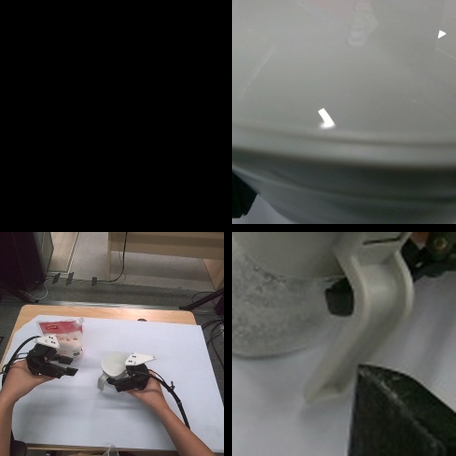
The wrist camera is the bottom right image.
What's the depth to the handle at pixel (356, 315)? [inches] Looks like 7.4 in.
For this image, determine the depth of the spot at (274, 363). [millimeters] 252 mm or so.
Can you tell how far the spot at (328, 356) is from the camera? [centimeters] About 20.8 cm.
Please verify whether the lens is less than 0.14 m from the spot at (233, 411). no
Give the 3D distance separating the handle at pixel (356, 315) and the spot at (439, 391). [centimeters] Roughly 12.0 cm in a straight line.
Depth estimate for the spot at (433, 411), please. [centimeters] 9.1 cm.
